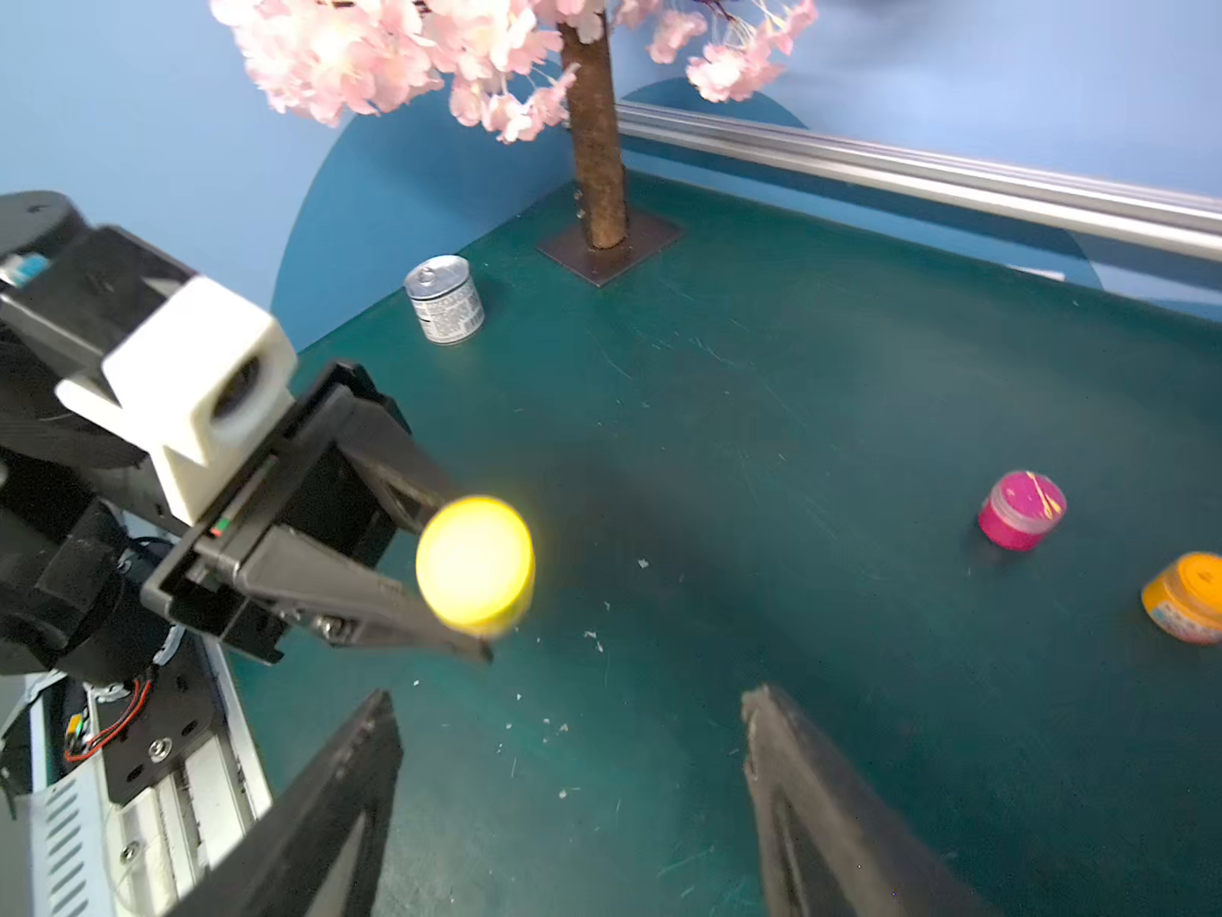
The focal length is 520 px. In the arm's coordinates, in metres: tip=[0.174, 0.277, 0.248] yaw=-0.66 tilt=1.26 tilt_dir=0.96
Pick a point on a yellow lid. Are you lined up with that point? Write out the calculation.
Yellow lid: pixel (477, 557)
Going straight down, the gripper lands at: (647, 897)
Offset right in the picture ≈ -0.029 m
Offset up in the picture ≈ 0.049 m
Picture right, in the arm's axes = (cos(yaw), sin(yaw)) = (cos(-0.66), sin(-0.66)) = (0.790, -0.613)
Picture up, in the arm's axes = (-sin(yaw), cos(yaw)) = (0.613, 0.790)
Move = offset right * picture right + offset up * picture up = -0.029 * (0.790, -0.613) + 0.049 * (0.613, 0.790) = (0.007, 0.056) m
New position = tip + move = (0.174, 0.277) + (0.007, 0.056) = (0.181, 0.333) m
Distance to move = sqrt(0.007^2 + 0.056^2) = 0.056 m
Lined up (within 0.02 m)? 0.056 >= 0.02, so no
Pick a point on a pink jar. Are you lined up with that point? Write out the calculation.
Pink jar: pixel (1023, 509)
Going straight down, the gripper lands at: (647, 897)
Offset right in the picture ≈ 0.251 m
Offset up in the picture ≈ 0.164 m
Picture right, in the arm's axes = (cos(yaw), sin(yaw)) = (cos(-0.66), sin(-0.66)) = (0.790, -0.613)
Picture up, in the arm's axes = (-sin(yaw), cos(yaw)) = (0.613, 0.790)
Move = offset right * picture right + offset up * picture up = 0.251 * (0.790, -0.613) + 0.164 * (0.613, 0.790) = (0.299, -0.024) m
New position = tip + move = (0.174, 0.277) + (0.299, -0.024) = (0.473, 0.253) m
Distance to move = sqrt(0.299^2 + (-0.024)^2) = 0.300 m
Lined up (within 0.02 m)? 0.300 >= 0.02, so no
